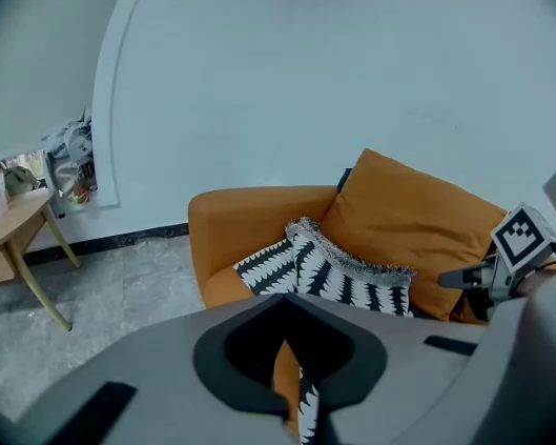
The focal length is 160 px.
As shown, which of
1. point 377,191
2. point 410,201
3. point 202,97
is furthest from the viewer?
point 202,97

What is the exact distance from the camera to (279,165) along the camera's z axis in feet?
3.338

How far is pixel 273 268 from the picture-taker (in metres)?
0.394

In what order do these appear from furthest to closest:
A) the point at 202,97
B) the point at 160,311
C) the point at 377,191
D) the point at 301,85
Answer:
1. the point at 301,85
2. the point at 202,97
3. the point at 160,311
4. the point at 377,191

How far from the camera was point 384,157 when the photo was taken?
48.5cm

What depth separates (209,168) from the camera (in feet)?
2.970

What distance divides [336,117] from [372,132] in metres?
0.202

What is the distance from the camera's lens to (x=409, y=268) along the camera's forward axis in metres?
0.333

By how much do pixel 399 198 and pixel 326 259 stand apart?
0.287m

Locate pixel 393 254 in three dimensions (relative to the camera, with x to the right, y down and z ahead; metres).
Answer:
(0.317, 0.089, 0.377)

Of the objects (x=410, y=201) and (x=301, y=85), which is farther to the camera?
(x=301, y=85)

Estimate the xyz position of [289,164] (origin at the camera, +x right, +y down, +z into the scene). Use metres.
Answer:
(0.072, -0.363, 0.955)

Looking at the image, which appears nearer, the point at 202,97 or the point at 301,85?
the point at 202,97

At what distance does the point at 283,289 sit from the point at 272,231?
0.172 meters

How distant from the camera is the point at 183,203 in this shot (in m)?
0.909

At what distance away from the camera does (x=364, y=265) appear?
42.0 cm

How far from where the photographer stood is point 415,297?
311 mm

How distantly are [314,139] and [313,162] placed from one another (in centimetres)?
12.8

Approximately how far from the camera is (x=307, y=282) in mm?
307

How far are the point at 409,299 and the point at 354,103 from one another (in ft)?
2.613

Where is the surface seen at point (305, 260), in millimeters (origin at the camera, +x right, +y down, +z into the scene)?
(63, 88, 358)

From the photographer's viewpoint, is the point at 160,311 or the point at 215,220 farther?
the point at 160,311

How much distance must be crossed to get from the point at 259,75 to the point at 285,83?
178mm
